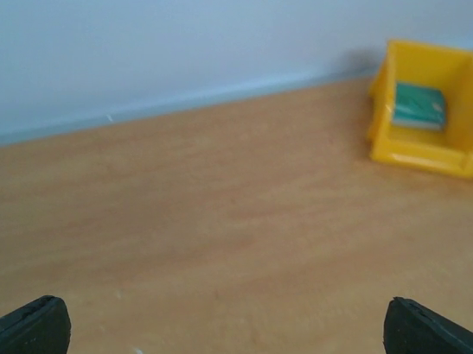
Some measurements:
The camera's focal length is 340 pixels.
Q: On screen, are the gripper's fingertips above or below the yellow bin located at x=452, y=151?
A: below
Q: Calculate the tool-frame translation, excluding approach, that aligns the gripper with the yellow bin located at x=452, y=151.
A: right 26.6 cm, down 5.4 cm
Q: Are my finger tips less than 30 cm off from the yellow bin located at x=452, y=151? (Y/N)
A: N
